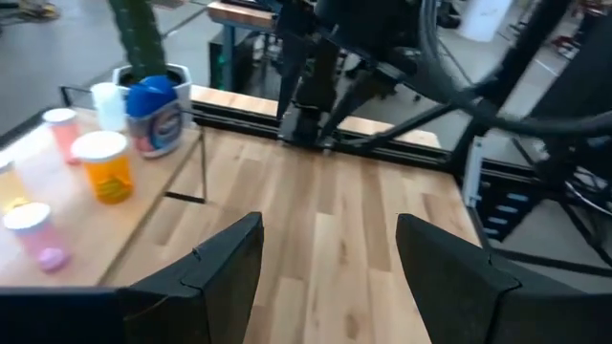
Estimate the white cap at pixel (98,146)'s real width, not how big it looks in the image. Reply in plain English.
To fit around the white cap at pixel (98,146), the fingers should spread 2.0 inches.
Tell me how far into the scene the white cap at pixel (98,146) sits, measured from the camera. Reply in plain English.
The white cap at pixel (98,146) sits 11.9 inches from the camera.
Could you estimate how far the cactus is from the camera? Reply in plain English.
The image puts the cactus at a depth of 19.4 inches.
